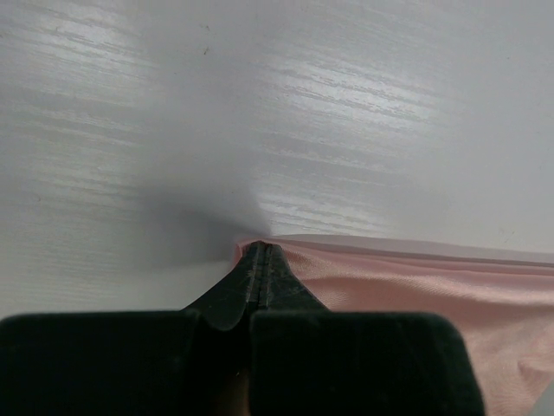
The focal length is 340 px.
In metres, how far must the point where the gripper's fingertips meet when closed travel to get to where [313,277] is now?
0.030

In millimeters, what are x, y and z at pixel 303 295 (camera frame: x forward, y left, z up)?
(86, -6, -21)

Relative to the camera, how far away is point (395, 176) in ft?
0.493

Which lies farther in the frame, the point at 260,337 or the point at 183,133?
the point at 183,133

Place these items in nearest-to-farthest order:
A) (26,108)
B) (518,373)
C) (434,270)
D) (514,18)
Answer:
(26,108)
(514,18)
(434,270)
(518,373)

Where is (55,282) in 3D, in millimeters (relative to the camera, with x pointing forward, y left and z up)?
(133, 89, -27)

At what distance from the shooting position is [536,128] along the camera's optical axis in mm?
158

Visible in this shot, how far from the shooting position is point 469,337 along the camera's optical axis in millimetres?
213

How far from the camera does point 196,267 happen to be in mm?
145

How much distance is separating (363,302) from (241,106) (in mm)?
117

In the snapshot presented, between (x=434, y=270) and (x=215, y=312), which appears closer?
(x=215, y=312)

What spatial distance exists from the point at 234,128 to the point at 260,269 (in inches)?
2.09

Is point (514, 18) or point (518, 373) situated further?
point (518, 373)

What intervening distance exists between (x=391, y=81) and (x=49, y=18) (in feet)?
0.382

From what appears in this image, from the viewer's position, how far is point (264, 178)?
0.446ft

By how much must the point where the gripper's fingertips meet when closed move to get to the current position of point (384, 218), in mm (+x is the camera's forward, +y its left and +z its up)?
(9, -55, 13)

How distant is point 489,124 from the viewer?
0.151 m

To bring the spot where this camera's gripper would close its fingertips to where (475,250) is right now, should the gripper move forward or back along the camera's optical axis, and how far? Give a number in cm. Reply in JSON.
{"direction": "forward", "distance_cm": 3.2}

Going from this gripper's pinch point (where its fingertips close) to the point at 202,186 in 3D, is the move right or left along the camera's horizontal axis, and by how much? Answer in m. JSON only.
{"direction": "left", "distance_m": 0.024}

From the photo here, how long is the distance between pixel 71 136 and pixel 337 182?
10.1 cm

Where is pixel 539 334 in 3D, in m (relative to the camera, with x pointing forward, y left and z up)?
(0.227, -0.176, -0.082)

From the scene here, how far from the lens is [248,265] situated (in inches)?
4.39

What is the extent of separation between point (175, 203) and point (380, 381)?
0.115 metres

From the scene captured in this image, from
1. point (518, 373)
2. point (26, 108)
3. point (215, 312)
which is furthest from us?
point (518, 373)

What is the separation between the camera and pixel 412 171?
151mm

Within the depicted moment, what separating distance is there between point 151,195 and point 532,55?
167 millimetres

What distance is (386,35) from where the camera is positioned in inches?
4.89
